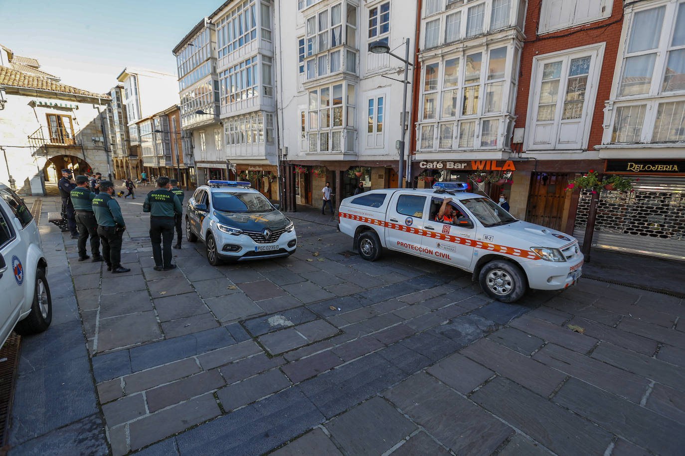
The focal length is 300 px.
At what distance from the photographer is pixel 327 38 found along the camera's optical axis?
13977 mm

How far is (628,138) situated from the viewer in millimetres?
7977

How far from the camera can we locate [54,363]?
11.5 feet

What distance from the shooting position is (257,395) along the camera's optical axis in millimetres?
3145

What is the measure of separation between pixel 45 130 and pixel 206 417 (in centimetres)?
2759

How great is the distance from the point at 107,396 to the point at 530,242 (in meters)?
6.33

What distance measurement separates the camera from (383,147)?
13.3m

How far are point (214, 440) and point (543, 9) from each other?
1327 cm

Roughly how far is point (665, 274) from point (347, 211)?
8353mm

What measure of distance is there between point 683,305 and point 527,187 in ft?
19.2

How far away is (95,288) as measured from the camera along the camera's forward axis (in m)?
5.72

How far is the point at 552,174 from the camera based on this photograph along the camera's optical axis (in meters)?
10.9

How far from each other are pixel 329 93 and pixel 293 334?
12.7 m

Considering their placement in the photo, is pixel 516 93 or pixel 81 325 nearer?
pixel 81 325

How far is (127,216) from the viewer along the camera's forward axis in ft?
46.9

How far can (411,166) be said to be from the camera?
1251 cm

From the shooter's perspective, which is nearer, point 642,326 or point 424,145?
point 642,326

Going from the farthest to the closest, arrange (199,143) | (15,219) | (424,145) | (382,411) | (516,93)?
(199,143)
(424,145)
(516,93)
(15,219)
(382,411)

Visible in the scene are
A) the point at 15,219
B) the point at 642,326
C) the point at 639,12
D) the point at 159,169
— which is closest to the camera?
the point at 15,219

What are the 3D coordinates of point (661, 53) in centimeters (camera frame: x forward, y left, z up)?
(735, -781, 430)

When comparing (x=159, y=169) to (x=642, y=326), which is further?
(x=159, y=169)

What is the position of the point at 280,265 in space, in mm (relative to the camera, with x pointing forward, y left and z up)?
(7562, 1552, -937)

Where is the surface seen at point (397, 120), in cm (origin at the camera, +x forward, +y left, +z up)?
(1274, -232, 459)
